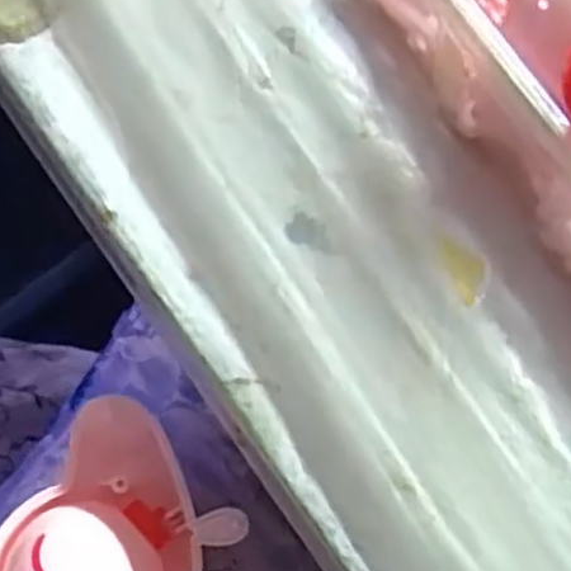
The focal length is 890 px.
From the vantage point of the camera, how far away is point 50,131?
0.611 ft

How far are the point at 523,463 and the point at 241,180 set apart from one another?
0.078 m

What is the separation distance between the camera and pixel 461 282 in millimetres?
174

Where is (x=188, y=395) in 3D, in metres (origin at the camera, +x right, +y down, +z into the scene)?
(-0.026, 0.029, 0.235)

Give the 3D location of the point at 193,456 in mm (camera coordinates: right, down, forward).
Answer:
(-24, 44, 228)

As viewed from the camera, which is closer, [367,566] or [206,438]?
[367,566]

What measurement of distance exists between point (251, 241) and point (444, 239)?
38 millimetres

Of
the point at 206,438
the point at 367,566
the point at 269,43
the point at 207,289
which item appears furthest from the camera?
the point at 206,438

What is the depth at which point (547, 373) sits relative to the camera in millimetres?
167

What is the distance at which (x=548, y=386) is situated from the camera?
0.166 m

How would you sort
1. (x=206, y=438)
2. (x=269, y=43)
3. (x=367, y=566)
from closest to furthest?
(x=367, y=566), (x=269, y=43), (x=206, y=438)

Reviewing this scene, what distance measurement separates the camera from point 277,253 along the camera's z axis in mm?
176

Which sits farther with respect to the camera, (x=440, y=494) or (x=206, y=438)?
(x=206, y=438)

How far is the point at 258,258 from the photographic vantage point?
0.573 ft

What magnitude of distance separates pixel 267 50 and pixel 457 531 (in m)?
0.106

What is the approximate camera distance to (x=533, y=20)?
0.508 feet

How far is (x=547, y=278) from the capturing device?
174mm

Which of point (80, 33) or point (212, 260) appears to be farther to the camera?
point (80, 33)

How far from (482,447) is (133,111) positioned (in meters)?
0.097

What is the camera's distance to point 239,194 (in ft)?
0.593

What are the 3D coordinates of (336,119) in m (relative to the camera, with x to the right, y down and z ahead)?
(0.011, -0.034, 0.186)

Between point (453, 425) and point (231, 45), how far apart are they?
0.305ft

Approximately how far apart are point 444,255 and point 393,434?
3.8cm
